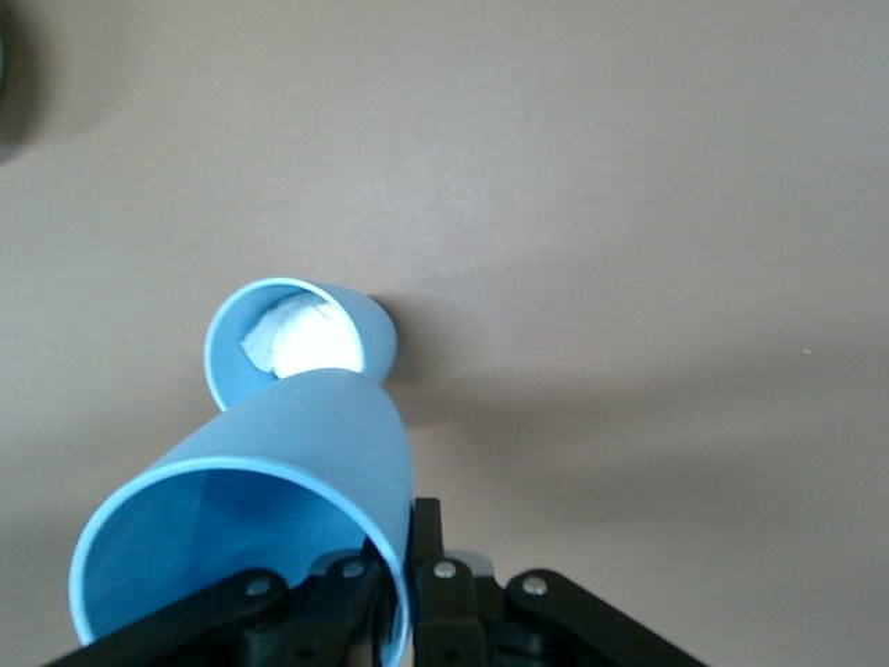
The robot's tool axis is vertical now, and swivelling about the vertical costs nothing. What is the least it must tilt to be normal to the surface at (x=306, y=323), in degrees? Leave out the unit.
3
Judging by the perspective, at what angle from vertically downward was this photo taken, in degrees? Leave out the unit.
11
